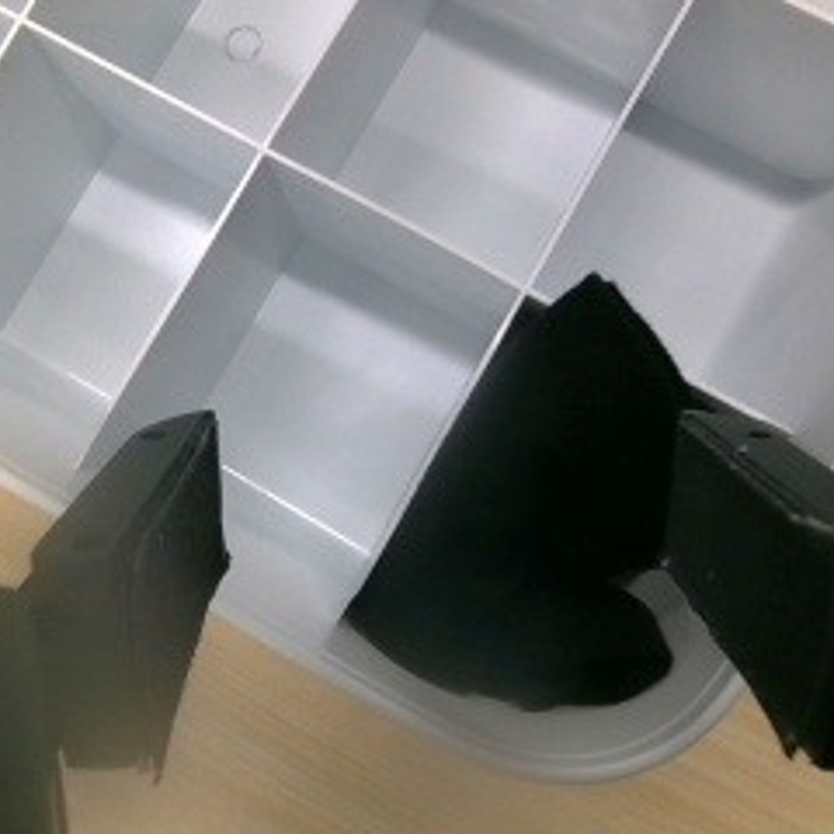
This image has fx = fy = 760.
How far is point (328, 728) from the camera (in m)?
0.200
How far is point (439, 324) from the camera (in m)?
0.204
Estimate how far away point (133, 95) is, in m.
0.167
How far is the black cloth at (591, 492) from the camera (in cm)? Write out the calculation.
Actual size ~ 7.4 cm
Endpoints: (477, 692), (669, 358)
Size in pixels = sqrt((669 - 477)**2 + (692 - 358)**2) = 385 px
Depth = focal length * actual size / size in pixels = 760 * 7.4 / 385 = 14.6 cm
